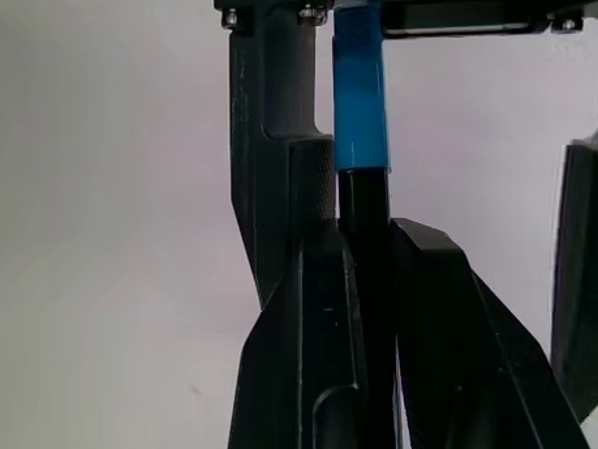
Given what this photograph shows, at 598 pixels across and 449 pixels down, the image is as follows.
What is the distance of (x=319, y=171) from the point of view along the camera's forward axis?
9.7cm

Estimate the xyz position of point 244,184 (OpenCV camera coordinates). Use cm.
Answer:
(-1.0, -0.8, 9.6)

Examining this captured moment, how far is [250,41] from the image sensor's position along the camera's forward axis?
0.312ft

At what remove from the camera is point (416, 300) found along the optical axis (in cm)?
7.3

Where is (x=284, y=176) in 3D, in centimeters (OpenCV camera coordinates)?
(-0.3, -0.9, 9.5)

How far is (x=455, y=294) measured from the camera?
0.227 ft

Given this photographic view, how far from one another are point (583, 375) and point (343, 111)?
0.063 meters

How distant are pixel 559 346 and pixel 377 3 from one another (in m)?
0.071

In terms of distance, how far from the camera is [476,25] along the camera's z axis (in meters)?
0.093

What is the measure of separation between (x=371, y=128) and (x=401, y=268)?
27 mm

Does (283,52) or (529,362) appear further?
(283,52)

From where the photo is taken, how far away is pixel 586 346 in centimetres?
9.1

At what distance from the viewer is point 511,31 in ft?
0.310

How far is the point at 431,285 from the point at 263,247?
35mm

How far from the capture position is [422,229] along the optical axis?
0.087m

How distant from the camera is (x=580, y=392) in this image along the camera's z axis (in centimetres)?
9.3

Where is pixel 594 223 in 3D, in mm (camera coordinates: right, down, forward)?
(50, 0, 87)

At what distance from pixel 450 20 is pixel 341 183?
3.7cm

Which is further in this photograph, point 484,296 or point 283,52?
point 283,52

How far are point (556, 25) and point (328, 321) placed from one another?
0.071 m

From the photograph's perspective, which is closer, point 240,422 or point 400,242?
point 240,422
